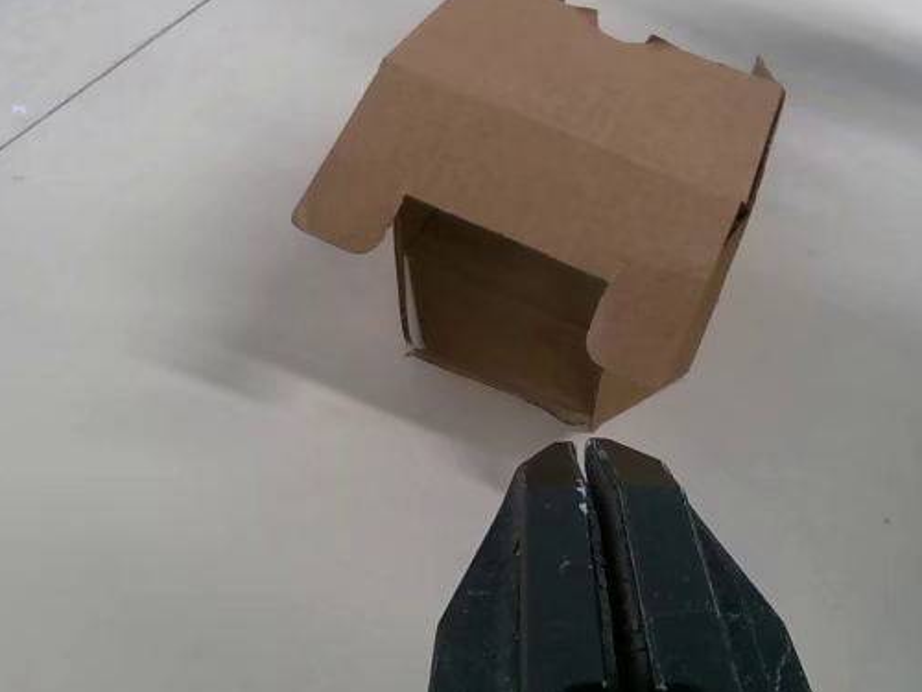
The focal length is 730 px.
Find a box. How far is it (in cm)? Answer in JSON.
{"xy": [563, 172], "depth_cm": 17.6}
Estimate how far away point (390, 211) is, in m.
0.17
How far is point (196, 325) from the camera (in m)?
0.21
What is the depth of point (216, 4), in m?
0.32
